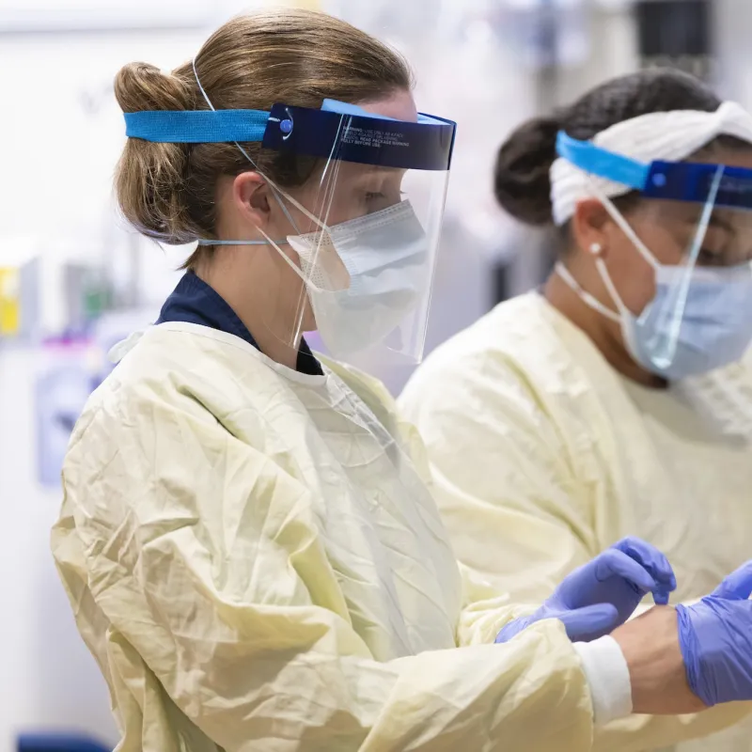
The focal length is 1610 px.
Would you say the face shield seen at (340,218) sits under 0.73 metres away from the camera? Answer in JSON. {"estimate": false}
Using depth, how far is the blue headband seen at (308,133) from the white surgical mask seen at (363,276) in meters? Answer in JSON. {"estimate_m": 0.13}
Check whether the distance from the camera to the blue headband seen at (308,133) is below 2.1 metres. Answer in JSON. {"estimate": true}
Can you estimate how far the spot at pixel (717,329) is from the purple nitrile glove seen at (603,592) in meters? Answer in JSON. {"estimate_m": 0.46}
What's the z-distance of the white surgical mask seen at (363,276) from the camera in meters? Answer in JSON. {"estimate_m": 1.30}
